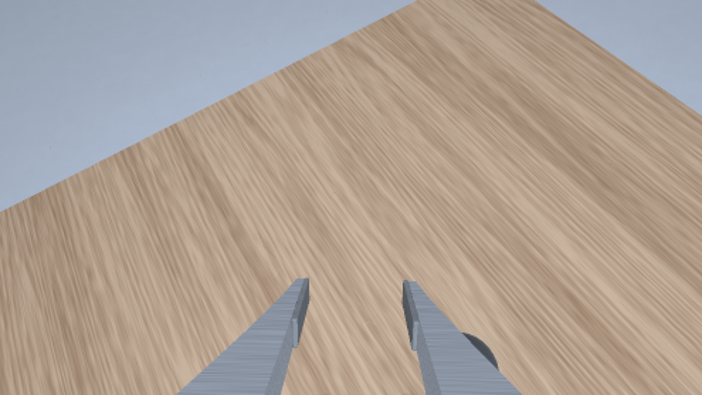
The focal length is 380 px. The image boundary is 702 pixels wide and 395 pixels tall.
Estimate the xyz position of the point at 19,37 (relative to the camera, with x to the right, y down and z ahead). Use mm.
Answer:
(-1613, -778, 1877)

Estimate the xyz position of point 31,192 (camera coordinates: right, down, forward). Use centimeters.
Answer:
(-119.2, -2.0, 146.2)

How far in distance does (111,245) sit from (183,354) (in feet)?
0.371

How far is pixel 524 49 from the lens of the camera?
0.376 m

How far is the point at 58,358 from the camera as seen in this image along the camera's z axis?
280mm

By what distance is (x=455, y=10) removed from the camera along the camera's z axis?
40.8 centimetres

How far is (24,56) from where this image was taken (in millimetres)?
1812

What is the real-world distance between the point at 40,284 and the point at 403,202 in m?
0.291

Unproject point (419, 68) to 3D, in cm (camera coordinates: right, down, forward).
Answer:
(6.8, -12.7, 37.5)

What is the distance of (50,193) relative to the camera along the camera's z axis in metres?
0.343

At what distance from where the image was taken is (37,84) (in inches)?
67.71

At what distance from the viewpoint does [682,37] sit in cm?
155.0

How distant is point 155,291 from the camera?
0.970ft

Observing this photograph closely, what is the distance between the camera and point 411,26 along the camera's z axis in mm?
402

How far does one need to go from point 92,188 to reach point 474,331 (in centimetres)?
33.6

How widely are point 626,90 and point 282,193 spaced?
0.324m
